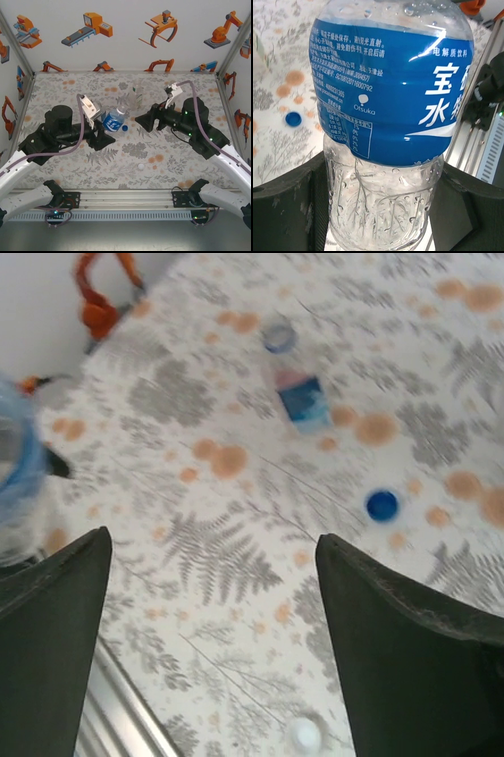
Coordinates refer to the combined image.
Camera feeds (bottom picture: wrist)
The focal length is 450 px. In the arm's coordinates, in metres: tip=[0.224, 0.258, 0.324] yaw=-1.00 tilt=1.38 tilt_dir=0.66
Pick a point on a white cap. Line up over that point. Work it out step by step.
White cap: at (306, 731)
Spot straight below the gripper: (358, 655)
Offset right in the picture ≈ -0.052 m
Offset up in the picture ≈ -0.061 m
Picture right, in the arm's axes = (cos(yaw), sin(yaw)) = (cos(-1.00), sin(-1.00)) = (0.540, -0.841)
Picture up, in the arm's axes = (-sin(yaw), cos(yaw)) = (0.841, 0.540)
Move = offset right · picture right + offset up · picture up = -0.052 · (0.540, -0.841) + (-0.061) · (0.841, 0.540) = (-0.079, 0.011) m
Target = tip + move = (0.224, 0.258) + (-0.079, 0.011) = (0.145, 0.269) m
Length of the move = √((-0.079)² + 0.011²) = 0.080 m
Lined up before the move (within 0.02 m)? 0.080 ≥ 0.02, so no
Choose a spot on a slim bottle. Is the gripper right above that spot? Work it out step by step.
Slim bottle: at (296, 388)
Spot straight below the gripper: (358, 655)
Offset right in the picture ≈ -0.011 m
Offset up in the picture ≈ 0.223 m
Picture right, in the arm's axes = (cos(yaw), sin(yaw)) = (cos(-1.00), sin(-1.00)) = (0.540, -0.841)
Picture up, in the arm's axes = (-sin(yaw), cos(yaw)) = (0.841, 0.540)
Move = offset right · picture right + offset up · picture up = -0.011 · (0.540, -0.841) + 0.223 · (0.841, 0.540) = (0.182, 0.130) m
Target = tip + move = (0.224, 0.258) + (0.182, 0.130) = (0.406, 0.388) m
Length of the move = √(0.182² + 0.130²) = 0.224 m
Lined up (within 0.02 m)? 0.224 ≥ 0.02, so no
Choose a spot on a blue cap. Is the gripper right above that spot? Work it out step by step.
Blue cap: at (380, 505)
Spot straight below the gripper: (358, 655)
Offset right in the picture ≈ 0.041 m
Offset up in the picture ≈ 0.136 m
Picture right, in the arm's axes = (cos(yaw), sin(yaw)) = (cos(-1.00), sin(-1.00)) = (0.540, -0.841)
Picture up, in the arm's axes = (-sin(yaw), cos(yaw)) = (0.841, 0.540)
Move = offset right · picture right + offset up · picture up = 0.041 · (0.540, -0.841) + 0.136 · (0.841, 0.540) = (0.137, 0.039) m
Target = tip + move = (0.224, 0.258) + (0.137, 0.039) = (0.361, 0.297) m
Length of the move = √(0.137² + 0.039²) = 0.142 m
Lined up (within 0.02 m)? 0.142 ≥ 0.02, so no
